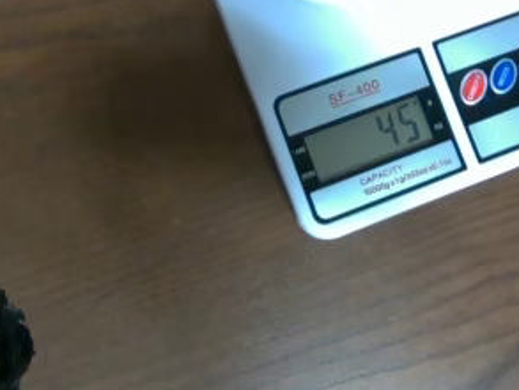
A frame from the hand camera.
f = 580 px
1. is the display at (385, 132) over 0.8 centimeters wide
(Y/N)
Y
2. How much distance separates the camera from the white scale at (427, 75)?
It's about 24.4 centimeters away.
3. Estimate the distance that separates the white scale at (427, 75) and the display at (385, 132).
Roughly 3.1 centimeters.
